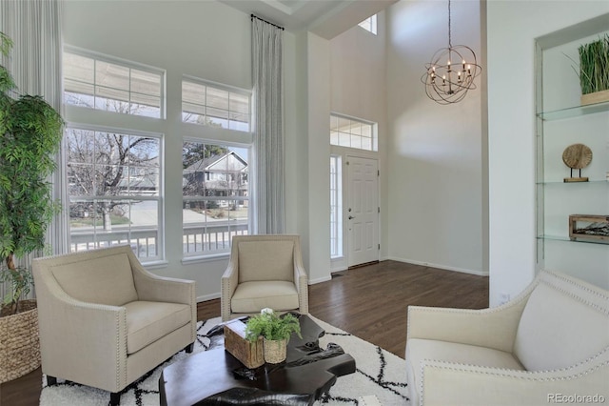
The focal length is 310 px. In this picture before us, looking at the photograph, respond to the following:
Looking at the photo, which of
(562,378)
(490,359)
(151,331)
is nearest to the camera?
(562,378)

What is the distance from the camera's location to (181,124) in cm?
373

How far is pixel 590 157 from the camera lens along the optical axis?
2213mm

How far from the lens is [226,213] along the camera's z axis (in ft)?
13.8

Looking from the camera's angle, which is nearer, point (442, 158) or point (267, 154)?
point (267, 154)

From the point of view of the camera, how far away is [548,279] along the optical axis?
161 centimetres

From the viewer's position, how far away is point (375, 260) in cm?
614

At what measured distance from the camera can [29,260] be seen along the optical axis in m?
2.73

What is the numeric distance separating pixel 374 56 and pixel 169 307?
582 centimetres

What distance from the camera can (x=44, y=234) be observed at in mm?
2723

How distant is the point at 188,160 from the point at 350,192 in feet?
9.74

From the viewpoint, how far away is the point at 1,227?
227 cm

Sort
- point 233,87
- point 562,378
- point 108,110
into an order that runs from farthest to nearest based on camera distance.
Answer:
point 233,87 → point 108,110 → point 562,378

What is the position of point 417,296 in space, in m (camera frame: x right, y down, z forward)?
(1.47, 1.22, 3.99)

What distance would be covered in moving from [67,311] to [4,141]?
1.40m

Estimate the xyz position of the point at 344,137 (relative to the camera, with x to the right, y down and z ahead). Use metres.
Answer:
(0.75, -1.22, 5.70)

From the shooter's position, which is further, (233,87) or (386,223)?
(386,223)

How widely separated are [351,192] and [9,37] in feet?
15.6

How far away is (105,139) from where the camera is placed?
3324mm

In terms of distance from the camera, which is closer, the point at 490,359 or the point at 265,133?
the point at 490,359

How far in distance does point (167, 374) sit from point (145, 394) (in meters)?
0.71

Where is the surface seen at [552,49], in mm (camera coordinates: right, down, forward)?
(1946, -1206, 2396)

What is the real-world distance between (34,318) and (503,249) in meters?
3.76
